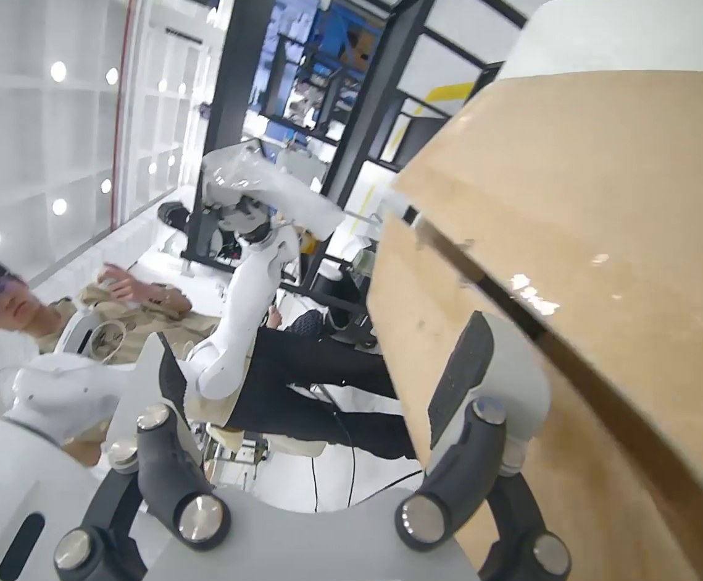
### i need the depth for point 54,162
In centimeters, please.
347.3 cm

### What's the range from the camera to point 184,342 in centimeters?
85.2 cm

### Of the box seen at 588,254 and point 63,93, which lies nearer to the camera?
The box seen at 588,254

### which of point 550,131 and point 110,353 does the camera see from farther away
Point 110,353

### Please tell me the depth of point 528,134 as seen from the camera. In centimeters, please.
19.0 cm

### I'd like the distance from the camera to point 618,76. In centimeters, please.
15.1 cm

